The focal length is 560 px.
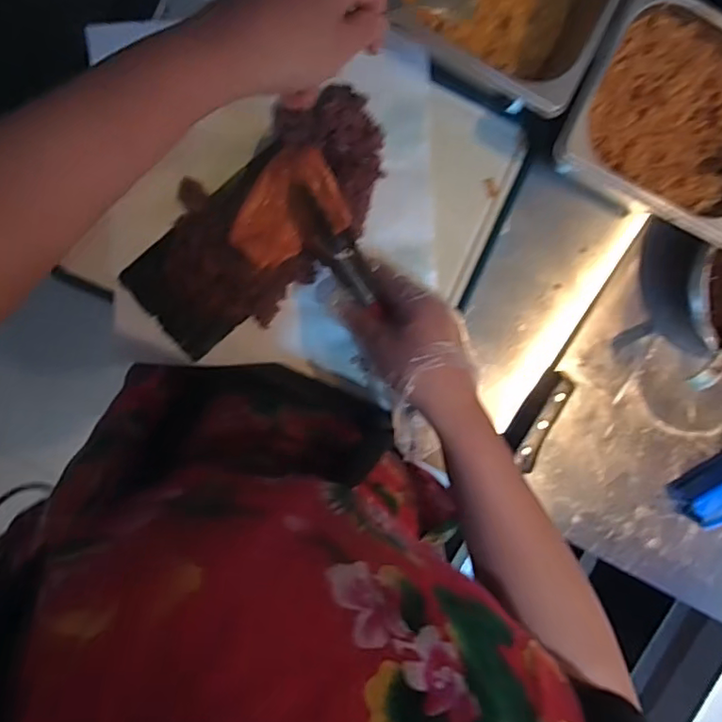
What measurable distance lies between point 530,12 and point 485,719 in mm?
516

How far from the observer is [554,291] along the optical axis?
55.3 centimetres

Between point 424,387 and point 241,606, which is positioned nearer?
point 241,606

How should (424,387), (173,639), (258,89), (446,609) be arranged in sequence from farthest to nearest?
(424,387), (258,89), (446,609), (173,639)

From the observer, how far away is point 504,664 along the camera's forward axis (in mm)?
243

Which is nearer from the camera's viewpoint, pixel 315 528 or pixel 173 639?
pixel 173 639

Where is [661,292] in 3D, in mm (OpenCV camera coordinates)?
(293, -69, 557)

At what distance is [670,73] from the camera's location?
45.1 cm

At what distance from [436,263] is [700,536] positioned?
1.337ft

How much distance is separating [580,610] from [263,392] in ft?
0.922

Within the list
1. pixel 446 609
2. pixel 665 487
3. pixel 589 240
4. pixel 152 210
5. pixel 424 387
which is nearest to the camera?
pixel 446 609

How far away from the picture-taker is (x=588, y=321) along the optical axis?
0.555 m

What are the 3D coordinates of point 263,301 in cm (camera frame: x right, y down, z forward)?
(-8.8, -5.5, 49.9)

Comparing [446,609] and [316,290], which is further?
[316,290]

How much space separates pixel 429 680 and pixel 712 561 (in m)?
0.550

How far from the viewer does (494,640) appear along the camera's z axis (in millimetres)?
252

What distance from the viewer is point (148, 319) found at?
1.589ft

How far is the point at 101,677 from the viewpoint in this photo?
17.8cm

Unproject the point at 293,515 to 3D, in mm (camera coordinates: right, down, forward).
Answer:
(-32, 70, 266)

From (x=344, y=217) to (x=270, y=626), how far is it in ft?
1.071

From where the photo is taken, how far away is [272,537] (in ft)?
0.802

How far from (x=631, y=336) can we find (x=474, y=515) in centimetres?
27.6

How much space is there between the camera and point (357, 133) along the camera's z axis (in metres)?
0.478
